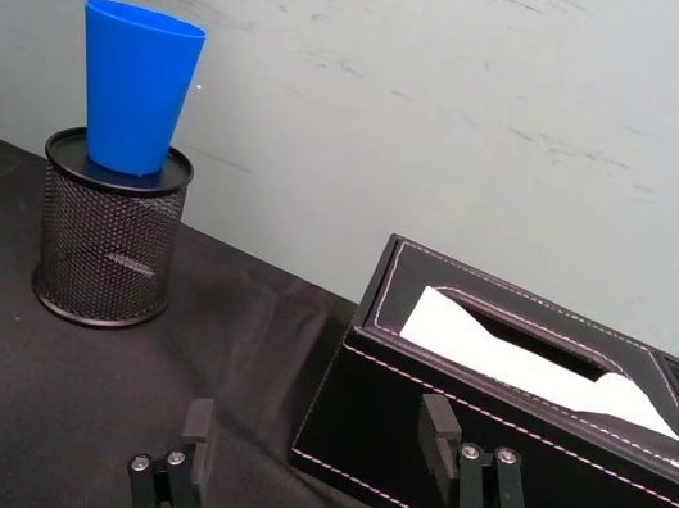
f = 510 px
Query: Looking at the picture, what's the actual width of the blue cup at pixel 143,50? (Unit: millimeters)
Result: Just about 50 millimeters.
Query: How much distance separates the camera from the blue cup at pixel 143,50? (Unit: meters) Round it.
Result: Depth: 0.24 meters.
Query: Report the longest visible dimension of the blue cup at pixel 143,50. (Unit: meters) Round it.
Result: 0.09 meters.
